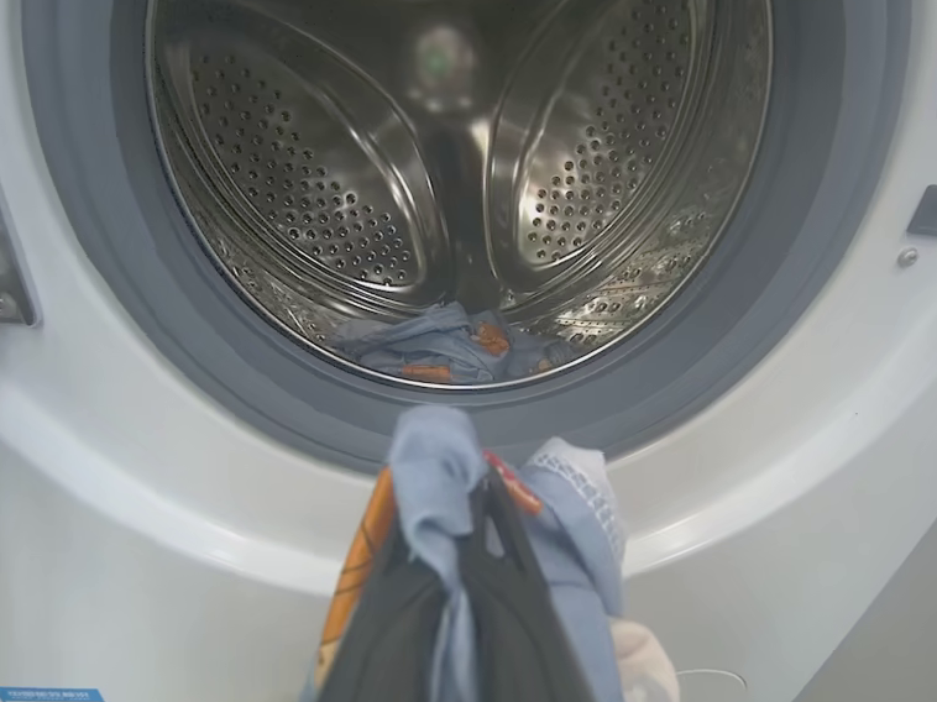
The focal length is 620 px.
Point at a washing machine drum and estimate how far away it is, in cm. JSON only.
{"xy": [535, 132], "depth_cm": 54.5}
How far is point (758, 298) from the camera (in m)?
0.284
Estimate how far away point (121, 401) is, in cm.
27.6
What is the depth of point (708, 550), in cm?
35.5
